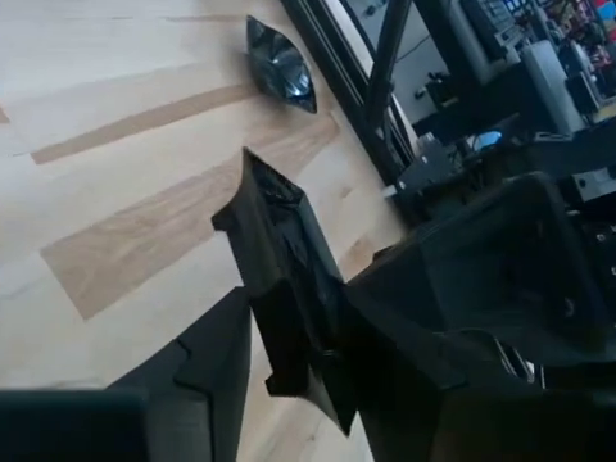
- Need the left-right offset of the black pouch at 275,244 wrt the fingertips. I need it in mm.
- left 6 millimeters
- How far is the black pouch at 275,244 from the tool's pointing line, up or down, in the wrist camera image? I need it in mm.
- up 19 millimeters
